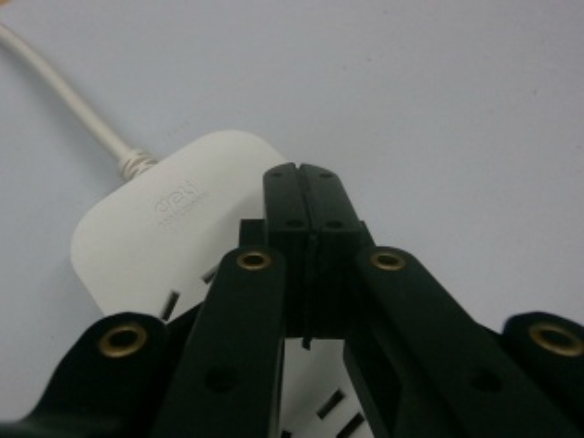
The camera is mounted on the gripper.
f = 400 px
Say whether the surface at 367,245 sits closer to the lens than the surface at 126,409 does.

no

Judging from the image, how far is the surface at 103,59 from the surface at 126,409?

18.6 cm

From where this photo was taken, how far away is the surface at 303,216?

8.8 cm

